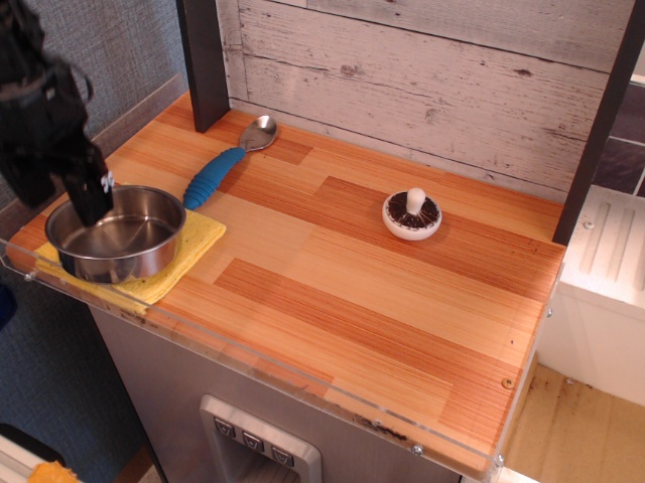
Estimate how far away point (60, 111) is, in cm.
40.3
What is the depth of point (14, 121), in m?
0.39
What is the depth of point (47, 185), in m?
0.46
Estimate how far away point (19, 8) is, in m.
0.36
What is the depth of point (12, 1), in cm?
34.0
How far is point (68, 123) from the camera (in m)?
0.41
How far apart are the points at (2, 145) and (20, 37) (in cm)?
9.4
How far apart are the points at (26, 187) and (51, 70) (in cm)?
10.1
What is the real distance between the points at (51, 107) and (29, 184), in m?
0.08
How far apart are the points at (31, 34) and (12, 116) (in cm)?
5.3
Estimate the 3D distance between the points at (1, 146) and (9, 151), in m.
0.006
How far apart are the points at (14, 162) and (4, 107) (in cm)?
6.0
